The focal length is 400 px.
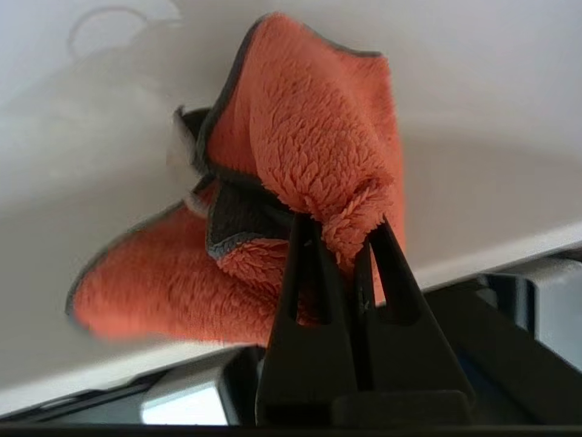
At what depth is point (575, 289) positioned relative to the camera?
0.328 metres

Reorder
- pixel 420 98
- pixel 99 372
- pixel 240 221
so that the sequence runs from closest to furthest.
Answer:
pixel 240 221, pixel 99 372, pixel 420 98

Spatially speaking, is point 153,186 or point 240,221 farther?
point 153,186

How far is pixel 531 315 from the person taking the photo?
32.5cm

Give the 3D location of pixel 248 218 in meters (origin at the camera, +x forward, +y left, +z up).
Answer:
(0.136, 0.015, 0.000)

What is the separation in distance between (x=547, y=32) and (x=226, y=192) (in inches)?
9.66

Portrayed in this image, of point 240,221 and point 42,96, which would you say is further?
point 42,96

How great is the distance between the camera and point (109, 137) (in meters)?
0.244

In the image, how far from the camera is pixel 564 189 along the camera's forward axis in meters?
0.244

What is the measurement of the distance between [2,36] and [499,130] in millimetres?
306

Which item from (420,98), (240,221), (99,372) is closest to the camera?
(240,221)

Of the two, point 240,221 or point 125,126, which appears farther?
point 125,126

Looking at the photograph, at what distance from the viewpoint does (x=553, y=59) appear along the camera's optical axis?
0.255 meters

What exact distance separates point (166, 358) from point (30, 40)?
186 millimetres

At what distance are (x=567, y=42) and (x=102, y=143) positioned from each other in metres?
0.307

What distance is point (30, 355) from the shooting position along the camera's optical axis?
0.659 feet

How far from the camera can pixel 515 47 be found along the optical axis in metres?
0.259

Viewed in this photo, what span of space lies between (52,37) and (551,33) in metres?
0.304

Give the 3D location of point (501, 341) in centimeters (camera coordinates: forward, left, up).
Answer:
(25.0, -13.9, -8.1)

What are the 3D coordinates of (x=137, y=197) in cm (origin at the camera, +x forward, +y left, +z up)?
(25.3, 9.8, 1.3)

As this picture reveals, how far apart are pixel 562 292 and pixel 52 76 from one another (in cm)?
40.8

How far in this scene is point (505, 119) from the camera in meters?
0.266

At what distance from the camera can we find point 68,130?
0.238m
